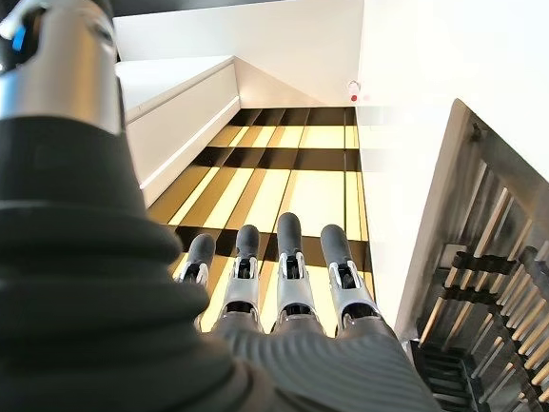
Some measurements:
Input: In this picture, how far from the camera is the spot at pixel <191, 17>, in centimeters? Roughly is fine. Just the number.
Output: 165
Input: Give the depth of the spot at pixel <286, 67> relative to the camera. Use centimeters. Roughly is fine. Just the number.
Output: 164
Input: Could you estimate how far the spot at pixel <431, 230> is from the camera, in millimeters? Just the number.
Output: 370
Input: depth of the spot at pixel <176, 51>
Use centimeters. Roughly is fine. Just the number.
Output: 178
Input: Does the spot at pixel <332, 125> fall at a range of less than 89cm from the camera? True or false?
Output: False
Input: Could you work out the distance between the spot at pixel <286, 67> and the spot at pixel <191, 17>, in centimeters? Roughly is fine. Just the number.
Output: 63
